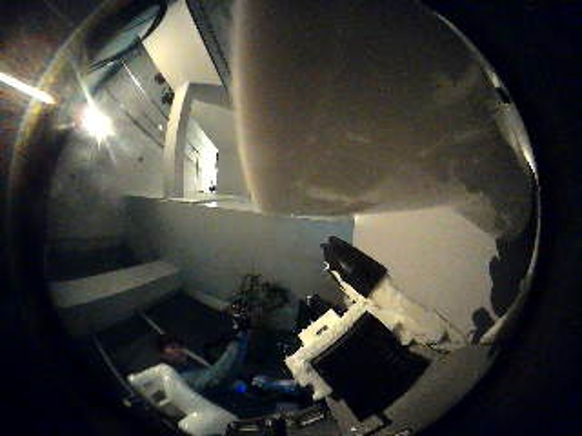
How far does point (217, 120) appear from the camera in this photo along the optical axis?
9.460 ft

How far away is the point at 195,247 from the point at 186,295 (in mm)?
1314

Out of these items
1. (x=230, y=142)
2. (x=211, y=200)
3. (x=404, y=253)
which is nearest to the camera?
(x=404, y=253)

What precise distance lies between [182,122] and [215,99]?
1.050 m

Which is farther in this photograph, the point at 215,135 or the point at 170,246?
the point at 215,135

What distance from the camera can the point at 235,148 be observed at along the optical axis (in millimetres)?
3469

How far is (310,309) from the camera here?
2.594 ft

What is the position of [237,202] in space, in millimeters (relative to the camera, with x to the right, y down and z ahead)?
(-1006, -246, 2544)

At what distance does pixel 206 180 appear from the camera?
4.289 meters

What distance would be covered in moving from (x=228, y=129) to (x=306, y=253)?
3.602m

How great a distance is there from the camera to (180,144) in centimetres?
212.2

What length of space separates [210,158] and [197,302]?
4.356m

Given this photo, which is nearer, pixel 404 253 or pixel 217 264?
pixel 404 253

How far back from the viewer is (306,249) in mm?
1801

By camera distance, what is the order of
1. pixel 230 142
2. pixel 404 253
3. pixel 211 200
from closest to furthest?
pixel 404 253 → pixel 211 200 → pixel 230 142

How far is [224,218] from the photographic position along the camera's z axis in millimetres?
1936

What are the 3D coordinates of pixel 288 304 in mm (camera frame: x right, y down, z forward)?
(-19, 1427, 1955)

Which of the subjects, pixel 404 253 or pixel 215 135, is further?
pixel 215 135

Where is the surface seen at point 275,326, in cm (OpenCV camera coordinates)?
(-25.3, 202.0, 205.4)

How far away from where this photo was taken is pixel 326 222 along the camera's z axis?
173.4cm

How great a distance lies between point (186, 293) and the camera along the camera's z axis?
7.469 ft

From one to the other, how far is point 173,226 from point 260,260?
1.883 m

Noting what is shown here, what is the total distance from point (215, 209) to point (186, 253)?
1180 millimetres
